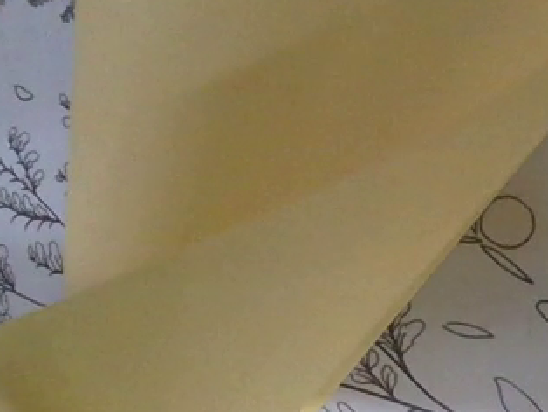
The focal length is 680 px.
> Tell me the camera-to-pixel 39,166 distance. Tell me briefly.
The distance from the camera to pixel 39,166 is 12.4cm.
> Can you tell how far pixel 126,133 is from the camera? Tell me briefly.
The distance between the lens and pixel 126,133 is 10.7cm.
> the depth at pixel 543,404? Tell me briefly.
Measured from the camera, pixel 543,404 is 8.5cm away.
